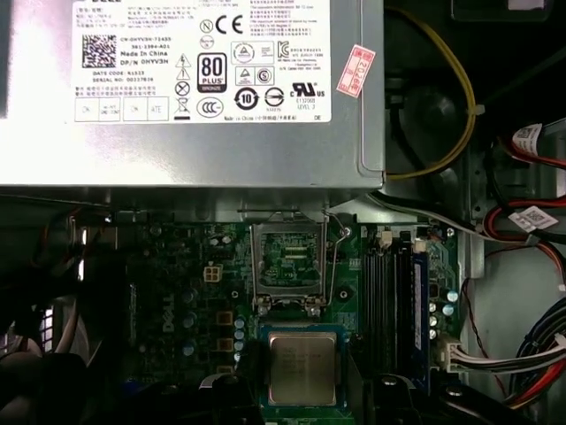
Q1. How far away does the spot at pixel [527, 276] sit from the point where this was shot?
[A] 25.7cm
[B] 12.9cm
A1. [A] 25.7cm

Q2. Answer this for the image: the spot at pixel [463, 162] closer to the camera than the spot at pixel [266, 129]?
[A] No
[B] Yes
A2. [A] No

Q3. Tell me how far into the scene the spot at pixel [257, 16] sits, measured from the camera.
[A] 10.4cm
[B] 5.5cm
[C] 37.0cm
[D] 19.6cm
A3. [A] 10.4cm

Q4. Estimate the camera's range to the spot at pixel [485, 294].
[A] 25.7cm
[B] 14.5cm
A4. [A] 25.7cm

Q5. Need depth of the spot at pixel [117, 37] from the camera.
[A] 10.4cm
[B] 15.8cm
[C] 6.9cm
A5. [A] 10.4cm

